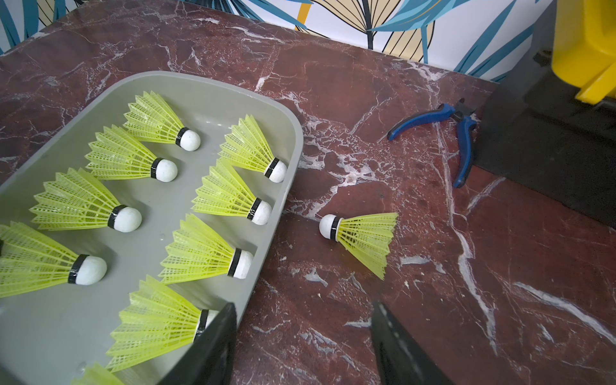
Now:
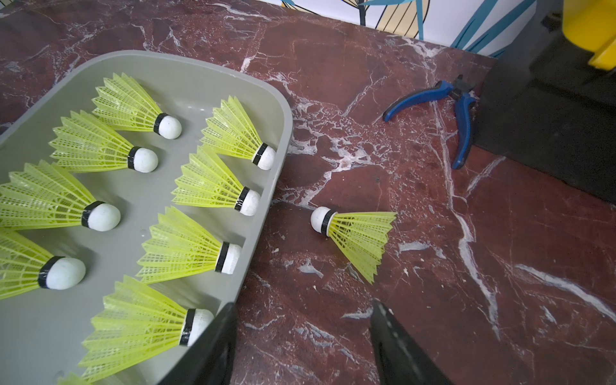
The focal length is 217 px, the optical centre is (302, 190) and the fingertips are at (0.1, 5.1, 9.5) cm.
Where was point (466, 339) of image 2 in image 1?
[464, 353]
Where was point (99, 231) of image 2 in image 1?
[122, 232]
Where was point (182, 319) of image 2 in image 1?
[197, 319]
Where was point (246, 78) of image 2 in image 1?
[262, 99]
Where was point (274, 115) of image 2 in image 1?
[286, 132]
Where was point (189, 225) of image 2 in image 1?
[206, 231]
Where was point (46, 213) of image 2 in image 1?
[77, 217]
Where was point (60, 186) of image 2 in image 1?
[87, 192]
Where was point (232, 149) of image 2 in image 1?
[246, 163]
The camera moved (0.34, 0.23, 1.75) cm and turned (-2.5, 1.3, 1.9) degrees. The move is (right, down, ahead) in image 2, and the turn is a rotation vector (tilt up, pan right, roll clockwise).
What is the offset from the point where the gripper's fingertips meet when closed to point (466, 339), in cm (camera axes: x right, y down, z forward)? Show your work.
Match in image 1: (464, 353)
Lens distortion: small
Corrected for the turn = (464, 353) rotated by (2.5, -1.3, -1.9) degrees = (457, 331)
Disparity in x = 457 - 466 = -9 px, too small to triangulate
Depth ≈ 19.9 cm
Right of the camera ≈ 15.1 cm
Down from the camera ≈ 12.9 cm
Offset = (right, down, depth) - fingertips = (15.1, 12.9, 19.9) - (0.1, 5.1, 9.5) = (15.0, 7.8, 10.4) cm
Would the fingertips close on that exact spot? no
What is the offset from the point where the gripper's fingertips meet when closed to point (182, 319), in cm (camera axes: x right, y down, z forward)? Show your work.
Match in image 1: (197, 319)
Lens distortion: small, but non-square pixels can throw off triangulation
Depth ≈ 17.5 cm
Right of the camera ≈ -9.7 cm
Down from the camera ≈ 9.8 cm
Offset = (right, down, depth) - fingertips = (-9.7, 9.8, 17.5) - (0.1, 5.1, 9.5) = (-9.8, 4.7, 8.0) cm
Would the fingertips close on that exact spot? no
